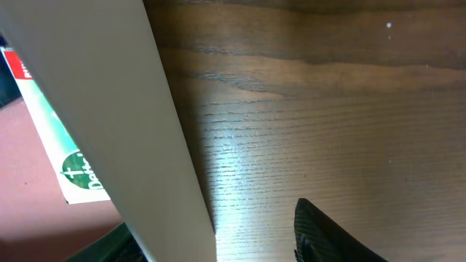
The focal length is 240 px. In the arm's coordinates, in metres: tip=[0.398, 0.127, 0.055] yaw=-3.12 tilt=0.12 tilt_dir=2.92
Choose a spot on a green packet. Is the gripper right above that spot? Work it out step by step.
Green packet: at (83, 190)
Where the gripper would land: (219, 137)
Gap right in the image ≈ -0.094 m
Gap up in the image ≈ -0.034 m
Image right, in the arm's axes = (cos(yaw), sin(yaw)) = (cos(-3.12), sin(-3.12)) = (-1.000, -0.022)
Image up, in the arm's axes = (-sin(yaw), cos(yaw)) = (0.022, -1.000)
Move = gap right × image right + gap up × image up = -0.094 × (-1.000, -0.022) + (-0.034) × (0.022, -1.000) = (0.093, 0.036) m
New position = tip + move = (0.398, 0.127) + (0.093, 0.036) = (0.491, 0.163) m
Length of the move = √(0.093² + 0.036²) = 0.100 m
Lined up (within 0.02 m)? 0.100 ≥ 0.02, so no
